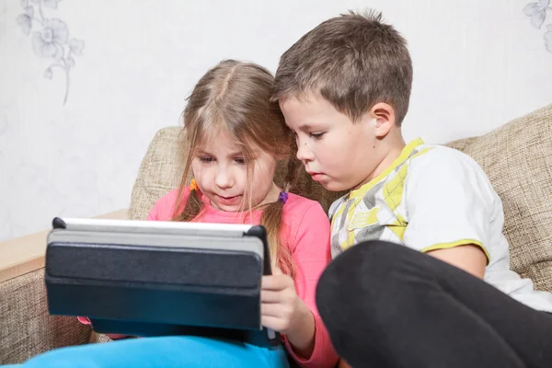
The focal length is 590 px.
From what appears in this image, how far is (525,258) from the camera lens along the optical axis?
3.56 ft

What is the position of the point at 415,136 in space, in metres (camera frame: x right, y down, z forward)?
(0.35, -0.12, 1.48)

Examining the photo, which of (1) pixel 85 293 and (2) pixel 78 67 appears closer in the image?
(1) pixel 85 293

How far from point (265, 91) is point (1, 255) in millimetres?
628

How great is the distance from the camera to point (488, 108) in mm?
1425

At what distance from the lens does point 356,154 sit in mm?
1088

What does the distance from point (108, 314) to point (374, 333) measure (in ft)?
1.25

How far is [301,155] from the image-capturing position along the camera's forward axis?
1.12 meters

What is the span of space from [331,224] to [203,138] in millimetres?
317

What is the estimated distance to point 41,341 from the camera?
117 centimetres

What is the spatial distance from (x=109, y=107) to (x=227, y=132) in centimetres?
75

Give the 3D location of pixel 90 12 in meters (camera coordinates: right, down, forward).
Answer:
(-0.55, -0.51, 1.75)

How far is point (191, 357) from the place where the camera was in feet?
2.64

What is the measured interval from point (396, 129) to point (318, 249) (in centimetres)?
28

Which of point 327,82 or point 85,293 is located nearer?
point 85,293

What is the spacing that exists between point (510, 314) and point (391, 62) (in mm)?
555

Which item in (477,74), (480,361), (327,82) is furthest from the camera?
(477,74)

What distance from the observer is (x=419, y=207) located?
3.04 feet

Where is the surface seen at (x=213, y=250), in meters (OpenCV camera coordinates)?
(-0.08, 0.08, 0.74)

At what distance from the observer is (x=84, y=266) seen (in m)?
0.78

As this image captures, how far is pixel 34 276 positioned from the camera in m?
1.17

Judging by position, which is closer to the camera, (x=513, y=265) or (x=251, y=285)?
(x=251, y=285)

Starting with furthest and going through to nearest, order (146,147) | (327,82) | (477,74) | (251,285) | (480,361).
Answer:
(146,147) > (477,74) > (327,82) > (251,285) > (480,361)
